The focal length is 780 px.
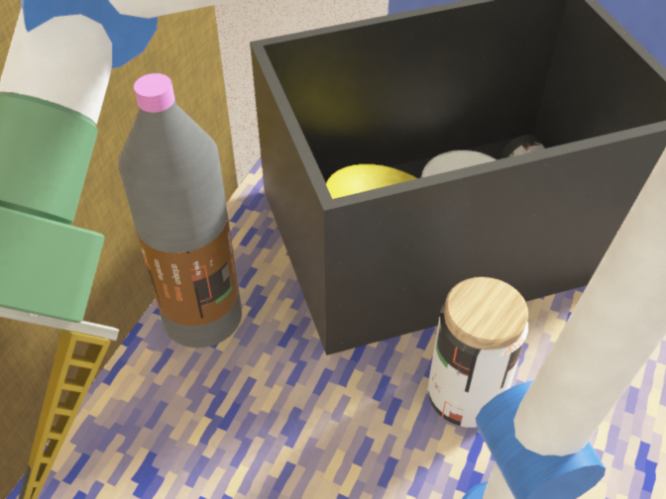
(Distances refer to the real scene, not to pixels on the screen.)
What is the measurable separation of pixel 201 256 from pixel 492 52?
0.437 meters

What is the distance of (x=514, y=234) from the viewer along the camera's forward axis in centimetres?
77.1

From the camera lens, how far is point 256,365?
2.682ft

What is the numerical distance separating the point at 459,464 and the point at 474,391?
0.081 meters

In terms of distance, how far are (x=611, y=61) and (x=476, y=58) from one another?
15.3 centimetres

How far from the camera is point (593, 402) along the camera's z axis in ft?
1.573

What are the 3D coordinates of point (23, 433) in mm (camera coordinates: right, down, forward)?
(-433, 257, 1084)

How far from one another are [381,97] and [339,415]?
0.375m

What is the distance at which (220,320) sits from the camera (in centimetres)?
81.1

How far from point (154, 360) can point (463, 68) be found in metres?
0.488

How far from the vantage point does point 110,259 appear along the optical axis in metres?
1.157

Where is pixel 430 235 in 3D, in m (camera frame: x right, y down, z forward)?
(0.090, -0.013, 0.730)

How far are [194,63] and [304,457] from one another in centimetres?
69.6

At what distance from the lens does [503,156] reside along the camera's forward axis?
0.980 m

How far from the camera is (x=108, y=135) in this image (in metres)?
1.054

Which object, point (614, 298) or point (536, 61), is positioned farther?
point (536, 61)

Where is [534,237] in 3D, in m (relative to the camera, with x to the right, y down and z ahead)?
(0.200, -0.012, 0.786)

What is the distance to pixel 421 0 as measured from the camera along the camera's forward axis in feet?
4.411

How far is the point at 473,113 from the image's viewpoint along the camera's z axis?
0.989 m
